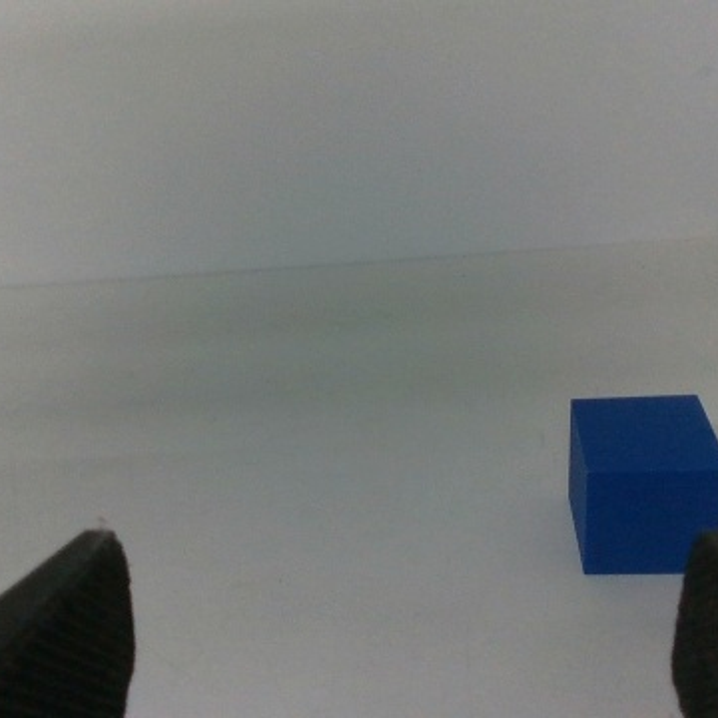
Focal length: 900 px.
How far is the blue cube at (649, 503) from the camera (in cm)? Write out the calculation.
True size ≈ 6.8 cm
Endpoints: (649, 397), (649, 573)
Size in the image = 573 - 397 = 176 px
Distance = focal length * true size / size in the image = 900 * 6.8 / 176 = 34.8 cm
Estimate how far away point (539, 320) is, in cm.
54.3
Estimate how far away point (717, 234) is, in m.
0.627
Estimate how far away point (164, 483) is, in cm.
43.0
